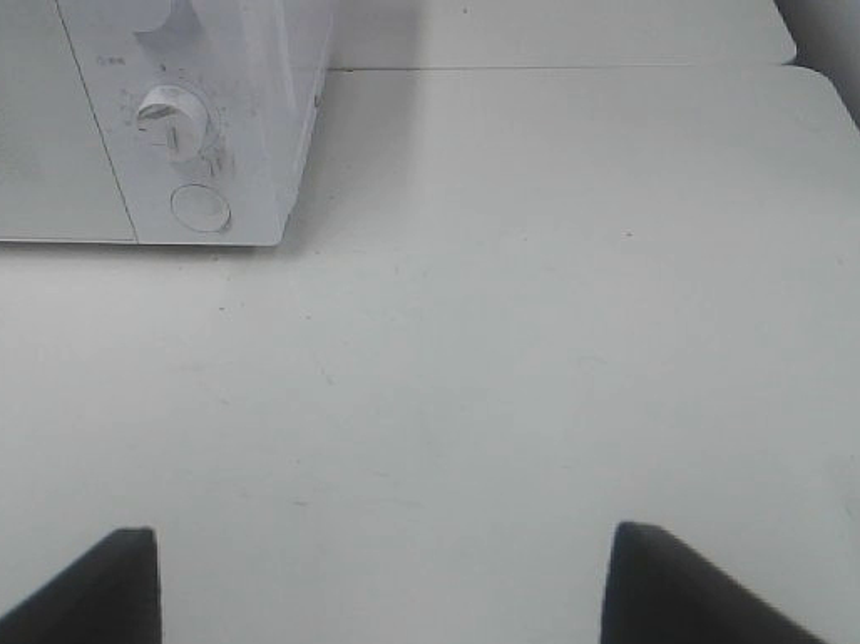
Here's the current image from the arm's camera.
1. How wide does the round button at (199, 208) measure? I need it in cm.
I'd put it at 3.5 cm.
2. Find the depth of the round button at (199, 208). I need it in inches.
Approximately 20.1 in.
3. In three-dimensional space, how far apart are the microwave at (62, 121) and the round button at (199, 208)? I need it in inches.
I'd say 3.5 in.
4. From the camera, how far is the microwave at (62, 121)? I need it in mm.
Depth: 473 mm.
